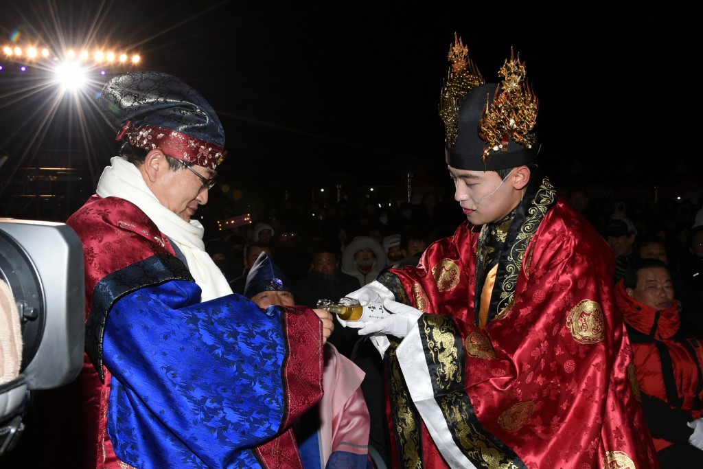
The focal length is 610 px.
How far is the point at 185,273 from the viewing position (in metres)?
2.06

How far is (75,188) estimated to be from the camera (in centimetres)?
991

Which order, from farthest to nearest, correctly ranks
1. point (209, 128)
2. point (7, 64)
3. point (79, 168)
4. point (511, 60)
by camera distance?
point (7, 64), point (79, 168), point (511, 60), point (209, 128)

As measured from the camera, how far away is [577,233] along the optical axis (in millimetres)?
2738

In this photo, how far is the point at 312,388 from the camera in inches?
85.1

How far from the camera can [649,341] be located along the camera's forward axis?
4164 mm

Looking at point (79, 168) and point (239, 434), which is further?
point (79, 168)

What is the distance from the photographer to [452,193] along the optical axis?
1305 centimetres

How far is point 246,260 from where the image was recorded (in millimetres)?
6379

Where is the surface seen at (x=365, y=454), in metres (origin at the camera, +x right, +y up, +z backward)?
(0.08, -1.31, -3.65)

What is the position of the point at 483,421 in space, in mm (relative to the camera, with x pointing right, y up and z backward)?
(550, -777, -2551)

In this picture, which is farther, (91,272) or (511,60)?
(511,60)

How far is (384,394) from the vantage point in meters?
3.36

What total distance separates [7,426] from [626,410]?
237cm

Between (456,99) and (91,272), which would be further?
(456,99)

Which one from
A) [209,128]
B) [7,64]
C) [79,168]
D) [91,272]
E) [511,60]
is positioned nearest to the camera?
[91,272]

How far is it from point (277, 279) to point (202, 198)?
181 cm

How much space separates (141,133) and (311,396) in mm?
1155

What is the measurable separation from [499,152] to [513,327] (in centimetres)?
85

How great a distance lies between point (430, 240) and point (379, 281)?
381cm

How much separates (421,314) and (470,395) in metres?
0.40

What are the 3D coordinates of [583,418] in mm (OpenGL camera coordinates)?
(936, -743, -2477)

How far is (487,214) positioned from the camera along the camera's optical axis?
297cm
